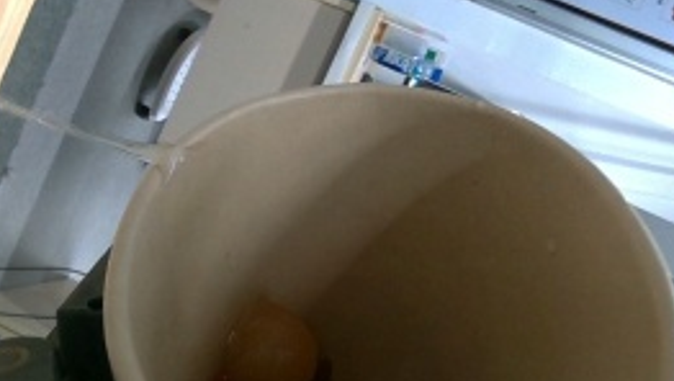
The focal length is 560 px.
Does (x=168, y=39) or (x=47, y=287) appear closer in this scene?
(x=47, y=287)

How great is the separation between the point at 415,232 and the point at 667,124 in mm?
1543

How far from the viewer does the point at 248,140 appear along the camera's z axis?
0.305 ft

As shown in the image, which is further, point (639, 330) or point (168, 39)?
point (168, 39)

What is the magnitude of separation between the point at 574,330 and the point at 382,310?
54mm

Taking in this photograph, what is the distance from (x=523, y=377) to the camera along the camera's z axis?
10.1 centimetres

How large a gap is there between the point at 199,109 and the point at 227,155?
1.470 metres

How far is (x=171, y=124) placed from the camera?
4.953ft

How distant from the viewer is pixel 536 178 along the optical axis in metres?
0.094

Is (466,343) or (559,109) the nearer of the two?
(466,343)

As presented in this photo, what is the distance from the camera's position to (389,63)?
5.365ft

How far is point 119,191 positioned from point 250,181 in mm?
2181

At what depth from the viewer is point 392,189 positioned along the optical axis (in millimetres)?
113

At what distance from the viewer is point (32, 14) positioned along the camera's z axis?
129.8 centimetres

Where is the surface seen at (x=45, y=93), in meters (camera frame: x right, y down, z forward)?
(-0.783, -0.259, 1.463)

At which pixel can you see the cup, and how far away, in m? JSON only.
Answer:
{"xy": [487, 238], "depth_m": 0.106}

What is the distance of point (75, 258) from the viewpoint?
199.9 centimetres

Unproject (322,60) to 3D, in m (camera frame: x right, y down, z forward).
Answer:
(-0.040, -0.342, 1.489)
